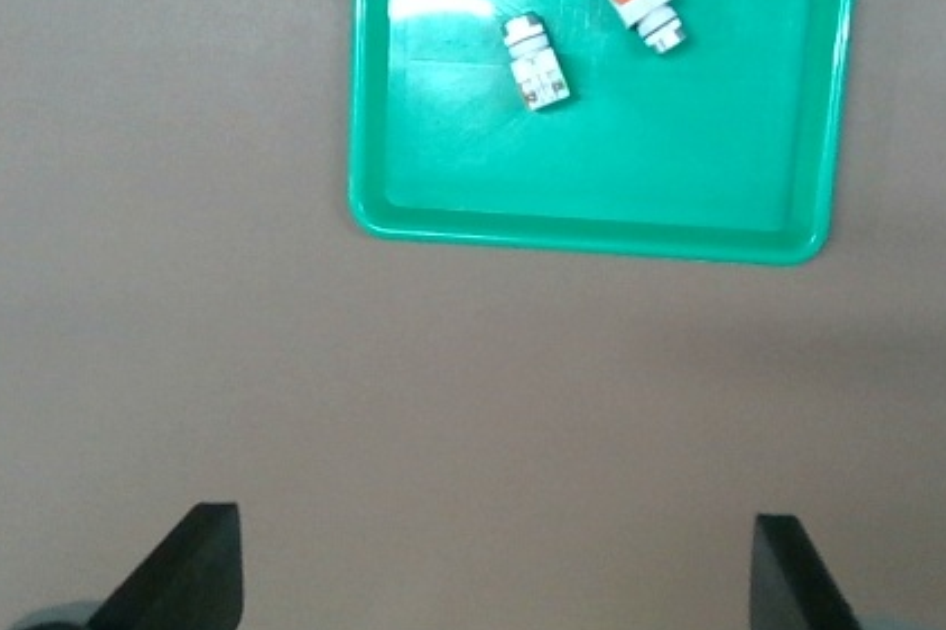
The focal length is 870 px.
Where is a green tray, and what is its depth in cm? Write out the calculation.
Location: (691, 153)
Endpoints: (354, 52), (844, 78)
Size in pixels = sqrt((844 - 354)**2 + (78 - 52)**2) = 491 px
Real size ~ 33.7 cm
Depth = focal length * real size / size in pixels = 870 * 33.7 / 491 = 59.7 cm
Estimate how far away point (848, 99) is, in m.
0.61
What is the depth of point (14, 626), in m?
0.71
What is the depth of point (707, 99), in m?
0.62
